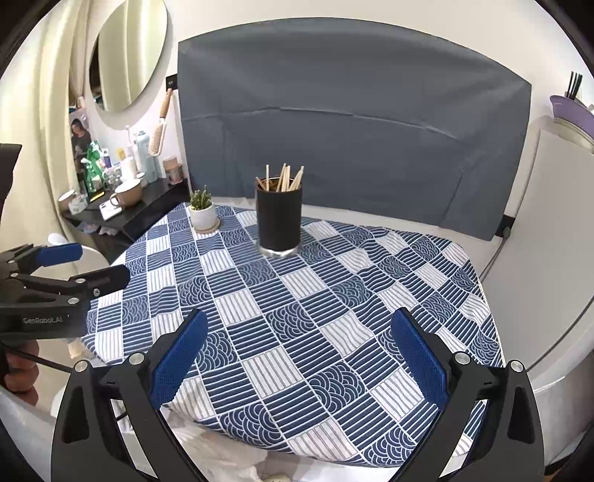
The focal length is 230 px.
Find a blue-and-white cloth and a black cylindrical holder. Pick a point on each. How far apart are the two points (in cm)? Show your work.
Blue-and-white cloth: pixel (300, 367), depth ≈ 32.9 cm
Black cylindrical holder: pixel (277, 210), depth ≈ 48.2 cm
Difference across the image ≈ 27.5 cm
Depth difference = 48.2 - 32.9 = 15.3 cm
Distance = √(difference across the image² + depth difference²) = √(27.5² + 15.3²) = 31.5 cm
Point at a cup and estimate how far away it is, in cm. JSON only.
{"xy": [129, 193], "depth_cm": 59.6}
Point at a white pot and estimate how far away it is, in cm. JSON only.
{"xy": [203, 220], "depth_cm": 59.5}
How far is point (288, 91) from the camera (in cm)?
54.1
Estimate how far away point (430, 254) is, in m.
0.566
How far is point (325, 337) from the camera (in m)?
0.377
